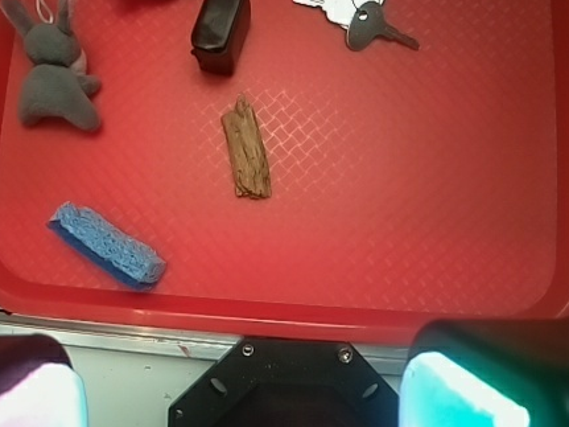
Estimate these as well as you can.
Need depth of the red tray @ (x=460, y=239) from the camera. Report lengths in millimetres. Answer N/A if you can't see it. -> 338 mm
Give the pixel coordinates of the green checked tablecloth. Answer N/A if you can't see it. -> N/A
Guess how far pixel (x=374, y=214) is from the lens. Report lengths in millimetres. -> 334 mm
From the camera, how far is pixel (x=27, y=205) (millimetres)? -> 309 mm
